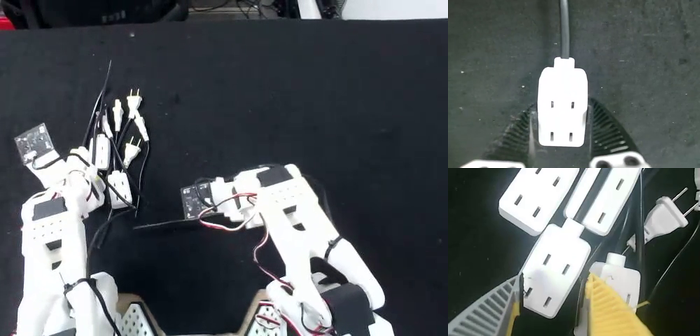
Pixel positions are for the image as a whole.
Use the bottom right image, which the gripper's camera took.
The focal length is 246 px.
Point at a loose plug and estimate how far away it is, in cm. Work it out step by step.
Pixel: (665, 216)
Edges: (659, 197), (673, 230)
Apparent span = √((673 - 659)² + (230 - 197)²) = 36 px
Real span ≈ 2.4 cm
Depth = focal length × real span / apparent span = 246 × 2.4 / 36 = 16.4 cm
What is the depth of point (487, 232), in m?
0.159
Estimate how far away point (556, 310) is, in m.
0.143
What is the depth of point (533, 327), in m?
0.158
